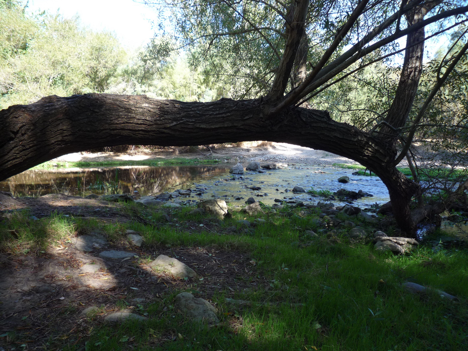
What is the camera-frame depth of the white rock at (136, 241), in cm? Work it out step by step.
Opposite edges: (128, 234), (142, 243)
Real size across the view ≈ 23.0 cm
Size in pixels = √((142 - 128)² + (243 - 234)²) = 17 px
Focal length ≈ 280 px
Distance from the camera = focal length · real size / size in pixels = 280 · 23.0 / 17 = 378.8 cm
